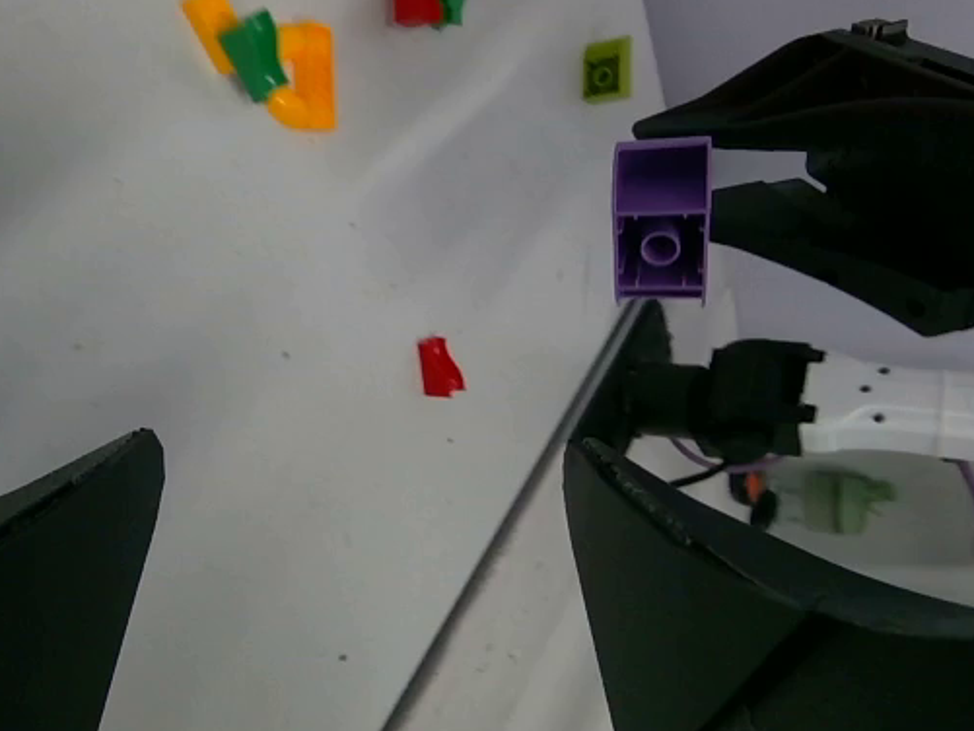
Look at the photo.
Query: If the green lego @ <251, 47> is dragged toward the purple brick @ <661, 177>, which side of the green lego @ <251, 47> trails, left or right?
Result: Left.
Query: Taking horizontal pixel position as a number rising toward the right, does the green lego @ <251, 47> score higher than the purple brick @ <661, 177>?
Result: No.
